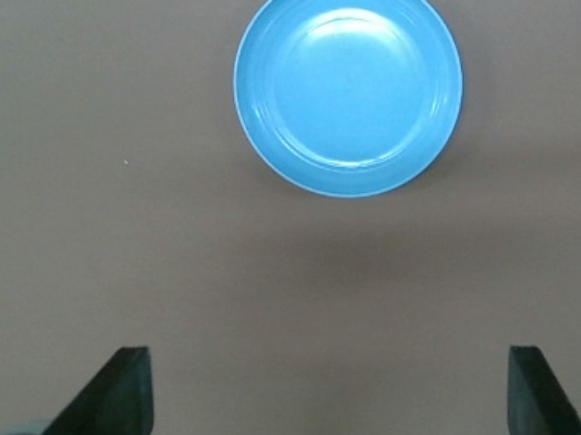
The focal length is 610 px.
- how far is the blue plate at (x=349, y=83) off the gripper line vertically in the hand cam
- up 0.072 metres
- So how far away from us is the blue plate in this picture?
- 0.540 metres
